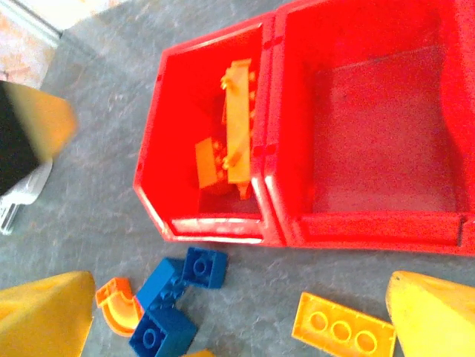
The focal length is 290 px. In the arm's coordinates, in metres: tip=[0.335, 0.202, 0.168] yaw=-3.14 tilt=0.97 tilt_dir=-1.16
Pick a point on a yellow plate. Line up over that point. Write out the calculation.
Yellow plate: pixel (343, 327)
Spot straight below the gripper: (343, 292)
Error right in the image: about -0.001 m
Error up in the image: about -0.022 m
Image right, in the arm's axes = (cos(yaw), sin(yaw)) = (cos(-3.14), sin(-3.14)) = (-1.000, -0.002)
Image up, in the arm's axes = (-sin(yaw), cos(yaw)) = (0.002, -1.000)
Move = error right * image right + error up * image up = -0.001 * (-1.000, -0.002) + (-0.022) * (0.002, -1.000) = (0.001, 0.022) m
New position = tip + move = (0.335, 0.202) + (0.001, 0.022) = (0.336, 0.224) m
Distance to move = sqrt(0.001^2 + 0.022^2) = 0.022 m
Lined up to begin with (within 0.02 m)? 0.022 >= 0.02, so no
